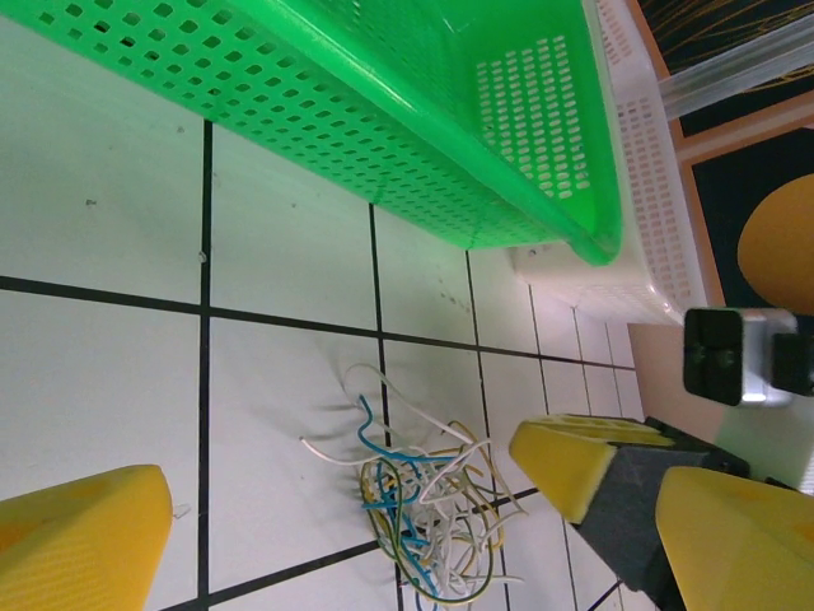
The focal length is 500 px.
So to get the white basket at pixel column 651, row 285 to the green basket at pixel column 351, row 69, are we moving it closer to the camera or farther from the camera?
a) farther
b) closer
=> b
To head to the green basket at pixel column 351, row 69, should the white basket at pixel column 651, row 285 move down or up in the image?
a) down
b) up
=> b
For a robot that picked up the white basket at pixel column 651, row 285, which way would it carry it to reach the green basket at pixel column 351, row 69, left or right in the frame?
a) right
b) left
=> b
